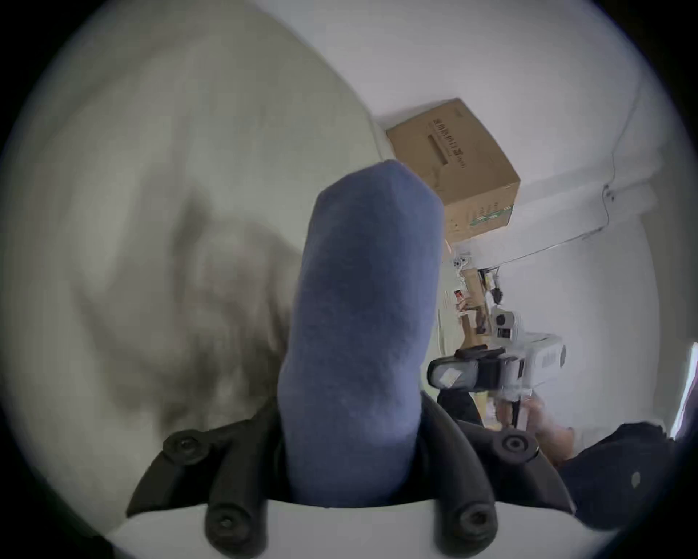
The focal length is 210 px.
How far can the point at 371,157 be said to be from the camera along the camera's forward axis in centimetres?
45.4

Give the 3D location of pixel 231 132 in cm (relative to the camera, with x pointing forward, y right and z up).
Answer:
(12.3, -9.7, 12.1)

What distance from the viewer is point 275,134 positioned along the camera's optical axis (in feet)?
0.557

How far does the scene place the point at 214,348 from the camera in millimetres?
90

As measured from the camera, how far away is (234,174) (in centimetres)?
12.2

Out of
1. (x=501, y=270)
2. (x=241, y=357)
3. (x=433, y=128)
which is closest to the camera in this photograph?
(x=241, y=357)

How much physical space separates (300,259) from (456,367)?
199mm

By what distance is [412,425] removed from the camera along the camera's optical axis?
0.061 metres

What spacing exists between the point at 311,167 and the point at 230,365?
0.210 meters

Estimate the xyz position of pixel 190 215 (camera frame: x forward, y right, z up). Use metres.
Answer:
(0.092, -0.091, 0.037)

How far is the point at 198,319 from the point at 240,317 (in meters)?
0.026

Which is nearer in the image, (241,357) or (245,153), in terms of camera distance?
(241,357)

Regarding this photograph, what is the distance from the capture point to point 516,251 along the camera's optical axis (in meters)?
2.395

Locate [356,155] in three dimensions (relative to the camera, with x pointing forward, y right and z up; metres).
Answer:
(0.354, 0.013, 0.241)

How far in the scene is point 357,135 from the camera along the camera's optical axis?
426 millimetres

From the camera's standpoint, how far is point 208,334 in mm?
89

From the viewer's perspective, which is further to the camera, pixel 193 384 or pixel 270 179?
pixel 270 179

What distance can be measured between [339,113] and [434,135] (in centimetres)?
73.0

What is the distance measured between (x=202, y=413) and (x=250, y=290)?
0.076m

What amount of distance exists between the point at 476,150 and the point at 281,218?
1000 millimetres

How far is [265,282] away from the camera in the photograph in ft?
0.423

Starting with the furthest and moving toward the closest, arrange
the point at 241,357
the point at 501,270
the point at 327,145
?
1. the point at 501,270
2. the point at 327,145
3. the point at 241,357
